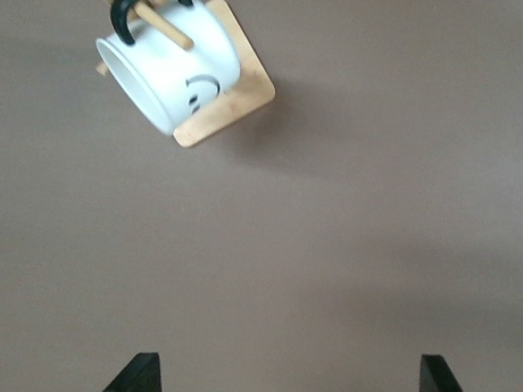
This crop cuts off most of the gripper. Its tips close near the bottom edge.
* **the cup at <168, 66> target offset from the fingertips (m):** left by 0.11 / up by 0.16 / forward by 0.20
